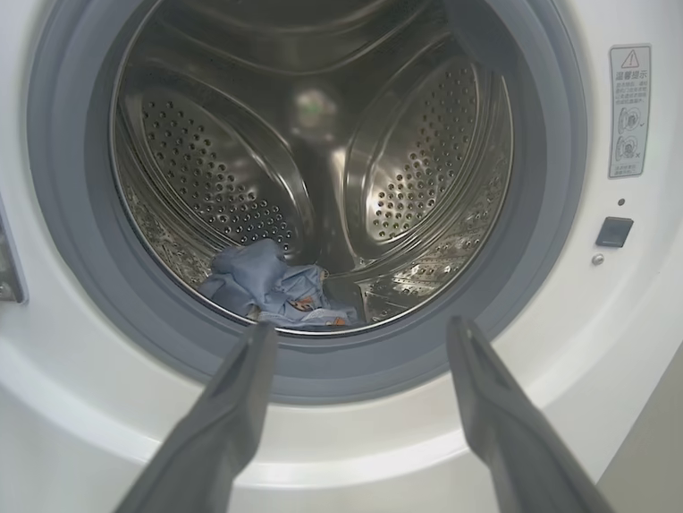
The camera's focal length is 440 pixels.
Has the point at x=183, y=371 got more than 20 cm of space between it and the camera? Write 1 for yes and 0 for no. 1
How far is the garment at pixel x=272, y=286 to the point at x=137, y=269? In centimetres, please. 14.8 cm
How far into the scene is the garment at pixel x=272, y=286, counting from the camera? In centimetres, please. 44.9 cm
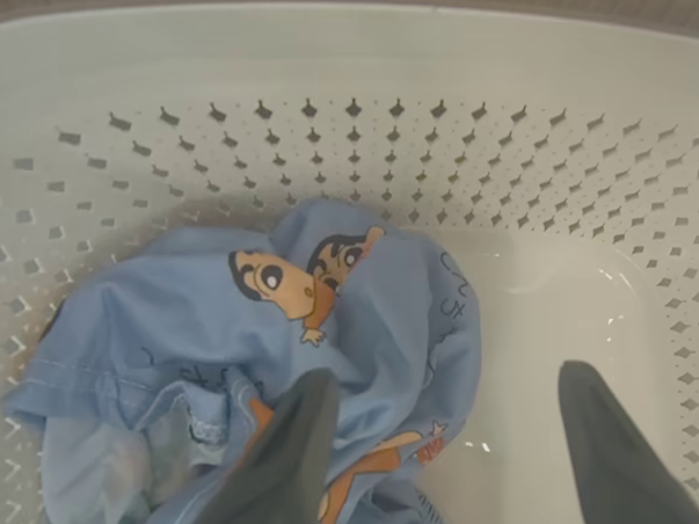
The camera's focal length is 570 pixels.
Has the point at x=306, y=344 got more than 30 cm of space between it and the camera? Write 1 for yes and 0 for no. 0
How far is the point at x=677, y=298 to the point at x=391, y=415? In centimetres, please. 12.6 cm
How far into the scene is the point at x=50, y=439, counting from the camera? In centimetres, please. 20.1 cm
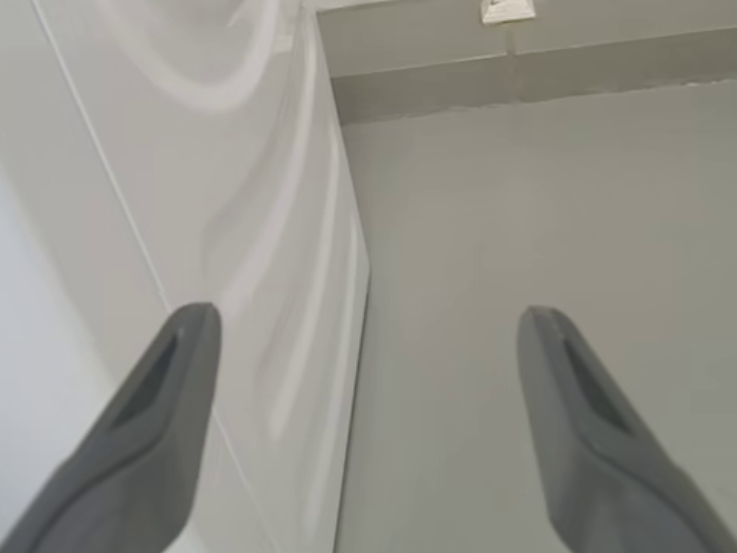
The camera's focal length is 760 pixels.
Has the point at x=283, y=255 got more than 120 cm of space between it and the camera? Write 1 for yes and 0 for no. 0
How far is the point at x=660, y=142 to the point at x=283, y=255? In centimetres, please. 61.2 cm
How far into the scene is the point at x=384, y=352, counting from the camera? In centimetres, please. 72.5 cm
